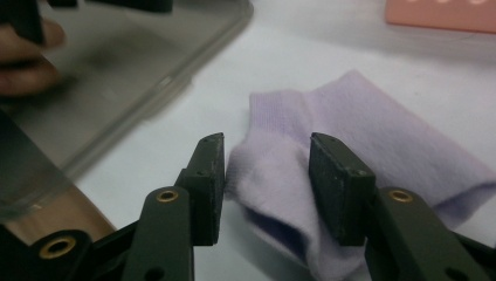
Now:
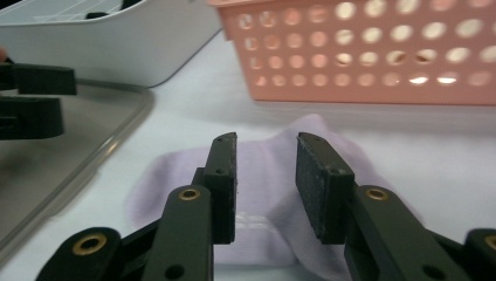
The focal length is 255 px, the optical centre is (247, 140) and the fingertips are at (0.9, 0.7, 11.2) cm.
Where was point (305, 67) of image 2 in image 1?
out of view
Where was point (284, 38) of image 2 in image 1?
out of view
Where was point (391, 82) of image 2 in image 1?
out of view
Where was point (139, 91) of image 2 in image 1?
[238, 2]
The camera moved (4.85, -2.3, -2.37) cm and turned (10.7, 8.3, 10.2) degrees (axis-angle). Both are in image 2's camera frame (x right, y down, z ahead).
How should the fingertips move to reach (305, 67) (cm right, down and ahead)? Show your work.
In image 1: out of view, so can't triangulate
Estimated depth ≈ 17.5 cm
Right of the camera = (x - centre x) × depth / focal length = (305 - 247) × 17.5 / 255 = 4.0 cm
Down from the camera = (y - centre y) × depth / focal length = (67 - 140) × 17.5 / 255 = -5.0 cm
Offset = (right, down, depth) - fingertips = (4.0, -5.0, 17.5) - (0.9, 0.7, 11.2) = (3.1, -5.7, 6.3) cm
Between the fingers? no
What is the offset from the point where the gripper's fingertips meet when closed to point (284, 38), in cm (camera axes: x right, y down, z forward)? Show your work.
In image 1: out of view, so can't triangulate
Estimated depth ≈ 16.2 cm
Right of the camera = (x - centre x) × depth / focal length = (284 - 247) × 16.2 / 255 = 2.4 cm
Down from the camera = (y - centre y) × depth / focal length = (38 - 140) × 16.2 / 255 = -6.5 cm
Offset = (right, down, depth) - fingertips = (2.4, -6.5, 16.2) - (0.9, 0.7, 11.2) = (1.5, -7.2, 5.0) cm
Between the fingers? no
